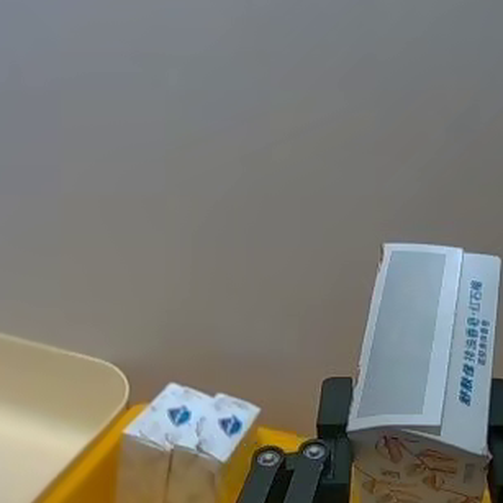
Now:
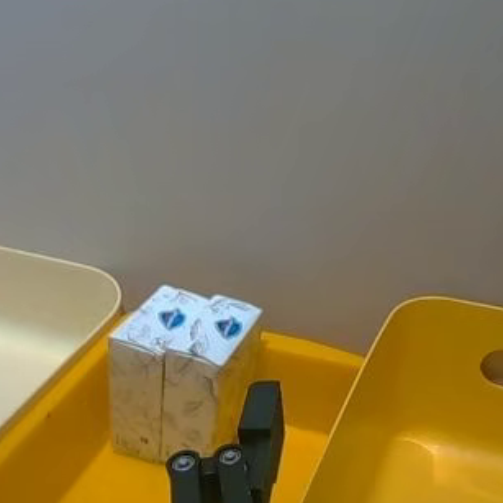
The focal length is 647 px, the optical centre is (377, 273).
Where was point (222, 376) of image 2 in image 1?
[223, 470]
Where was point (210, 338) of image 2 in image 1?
[214, 435]
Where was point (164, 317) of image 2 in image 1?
[172, 413]
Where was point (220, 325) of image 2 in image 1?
[223, 422]
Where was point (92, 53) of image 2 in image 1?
[124, 179]
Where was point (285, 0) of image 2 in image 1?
[297, 148]
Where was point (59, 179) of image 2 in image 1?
[81, 282]
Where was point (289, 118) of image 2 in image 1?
[293, 243]
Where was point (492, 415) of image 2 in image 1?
out of view
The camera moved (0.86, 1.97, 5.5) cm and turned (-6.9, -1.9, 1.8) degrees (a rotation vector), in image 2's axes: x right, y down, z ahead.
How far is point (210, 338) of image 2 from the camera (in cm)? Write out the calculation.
Match in image 1: (214, 435)
Lens distortion: small
Corrected for the turn = (214, 435) rotated by (6.9, 1.9, -1.8) degrees = (244, 358)
Shift in x = 244 - 210 = 34 px
Pixels from centre = 244 - 377 = -133 px
Depth = (focal length * move right - pixels from centre * move ahead) / shift = (647 * 0.86 - (-133) * 5.5) / 34 = (556.42 - (-731.5)) / 34 = 1287.92 / 34 = 37.9 cm
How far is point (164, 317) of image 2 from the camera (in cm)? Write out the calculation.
Match in image 1: (172, 413)
Lens distortion: small
Corrected for the turn = (172, 413) rotated by (6.9, 1.9, -1.8) degrees = (202, 338)
Shift in x = 202 - 164 = 38 px
Pixels from centre = 202 - 377 = -175 px
Depth = (focal length * move right - pixels from centre * move ahead) / shift = (647 * 0.86 - (-175) * 5.5) / 38 = (556.42 - (-962.5)) / 38 = 1518.92 / 38 = 40.0 cm
